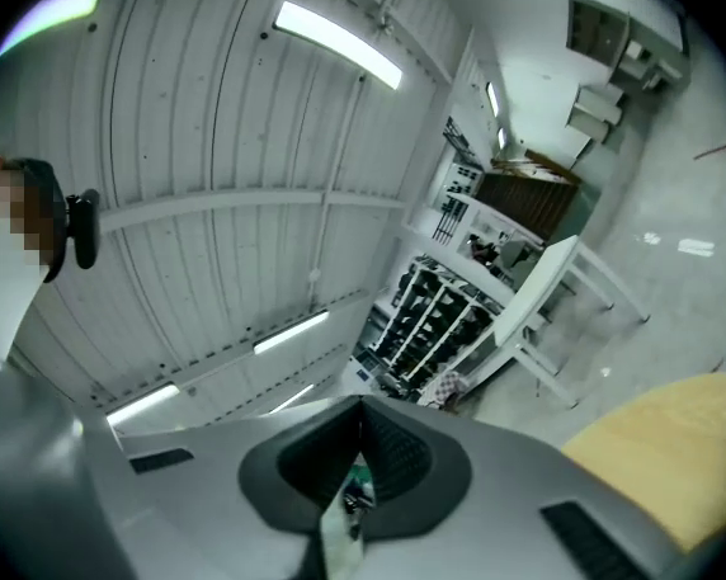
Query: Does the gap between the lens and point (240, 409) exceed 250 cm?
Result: yes
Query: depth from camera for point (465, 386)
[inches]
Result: 93.2
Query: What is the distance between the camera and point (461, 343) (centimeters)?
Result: 245.4
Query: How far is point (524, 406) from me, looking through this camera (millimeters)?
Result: 1270
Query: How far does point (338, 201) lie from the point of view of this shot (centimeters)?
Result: 202.5
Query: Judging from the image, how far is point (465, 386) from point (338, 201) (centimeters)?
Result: 294.8
